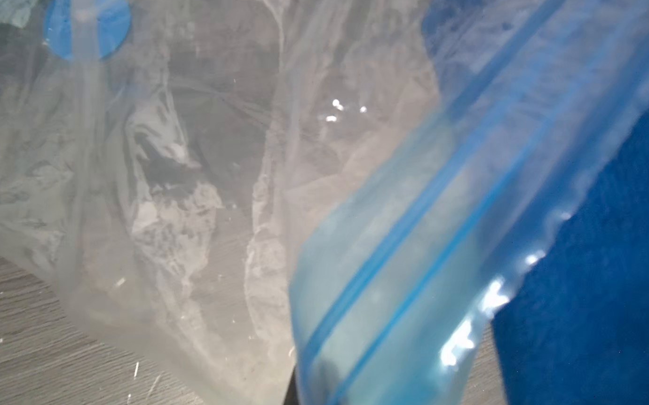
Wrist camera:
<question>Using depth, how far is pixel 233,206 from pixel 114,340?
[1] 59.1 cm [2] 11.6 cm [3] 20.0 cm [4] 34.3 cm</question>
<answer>2</answer>
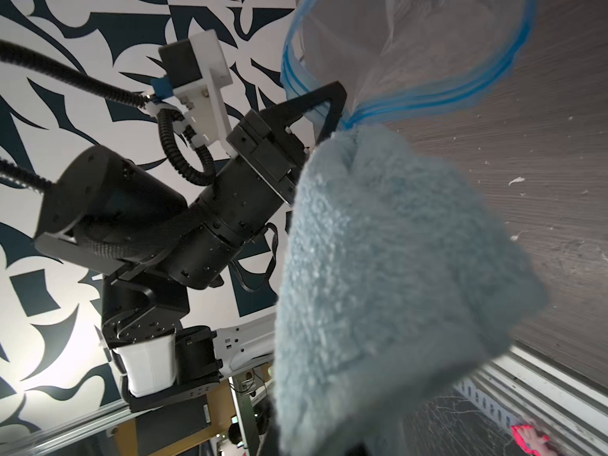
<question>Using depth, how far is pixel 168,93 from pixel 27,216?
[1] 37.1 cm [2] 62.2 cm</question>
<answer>2</answer>
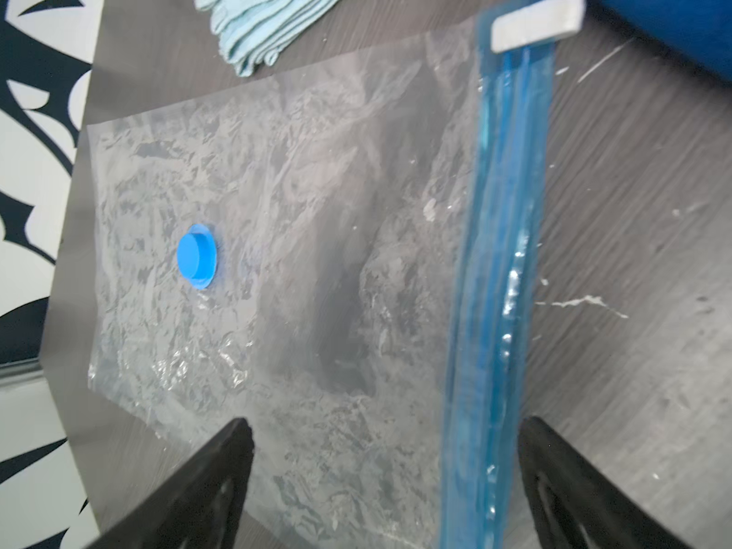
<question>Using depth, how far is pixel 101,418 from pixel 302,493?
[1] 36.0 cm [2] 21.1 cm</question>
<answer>1</answer>
